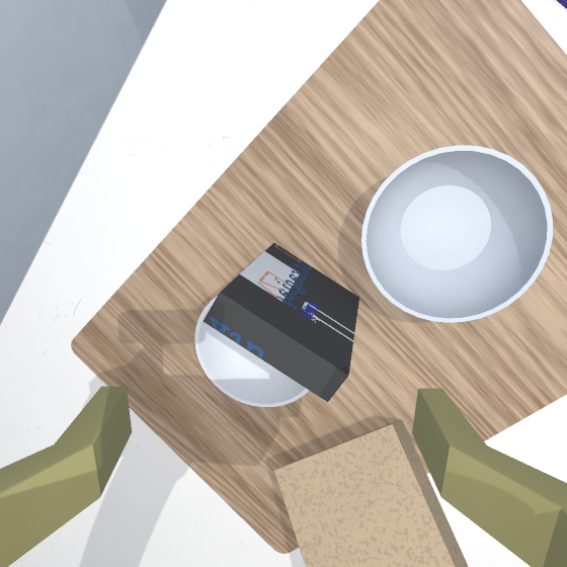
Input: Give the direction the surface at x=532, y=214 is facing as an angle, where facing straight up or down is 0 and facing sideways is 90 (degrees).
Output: 67
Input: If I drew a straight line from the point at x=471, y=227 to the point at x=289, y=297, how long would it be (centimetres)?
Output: 13.6
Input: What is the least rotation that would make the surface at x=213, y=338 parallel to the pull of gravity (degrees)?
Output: 40
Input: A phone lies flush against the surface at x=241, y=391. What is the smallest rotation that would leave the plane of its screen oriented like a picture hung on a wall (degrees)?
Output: 30
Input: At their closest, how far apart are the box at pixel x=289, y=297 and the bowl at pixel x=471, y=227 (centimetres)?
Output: 2.3
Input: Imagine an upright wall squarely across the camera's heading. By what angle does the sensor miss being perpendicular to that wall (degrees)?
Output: 21
